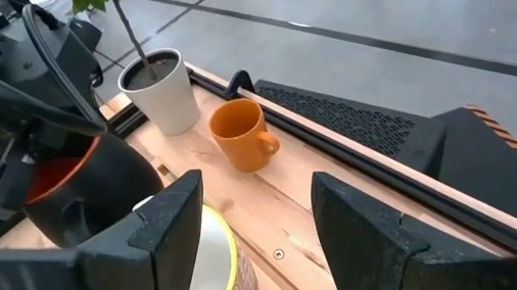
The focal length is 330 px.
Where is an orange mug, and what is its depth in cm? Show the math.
Location: (248, 145)
Edges: (226, 102), (260, 167)
Apparent span = √((260 − 226)² + (167 − 102)²) = 73 px
Real span ≈ 12.2 cm
Distance = focal length × real span ÷ apparent span = 330 × 12.2 ÷ 73 = 55.2 cm
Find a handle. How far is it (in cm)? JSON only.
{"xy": [269, 141], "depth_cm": 50.4}
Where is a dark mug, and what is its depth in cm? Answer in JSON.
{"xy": [85, 193], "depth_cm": 23.6}
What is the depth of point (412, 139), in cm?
81.1
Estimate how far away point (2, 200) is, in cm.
21.9
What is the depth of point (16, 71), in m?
0.235
